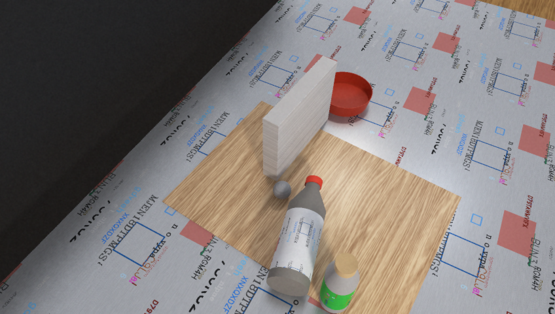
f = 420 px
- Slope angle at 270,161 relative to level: 90°
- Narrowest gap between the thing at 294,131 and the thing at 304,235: 5.2 cm
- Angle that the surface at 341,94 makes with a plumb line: 90°
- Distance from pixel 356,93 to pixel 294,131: 26.2 cm
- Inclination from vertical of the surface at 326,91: 0°
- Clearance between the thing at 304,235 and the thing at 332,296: 1.7 cm
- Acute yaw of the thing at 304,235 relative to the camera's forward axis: 13°
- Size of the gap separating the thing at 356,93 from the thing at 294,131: 1.7 cm
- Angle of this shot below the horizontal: 52°
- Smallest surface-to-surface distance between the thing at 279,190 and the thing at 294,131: 1.5 cm
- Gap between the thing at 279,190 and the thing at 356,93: 21.6 cm
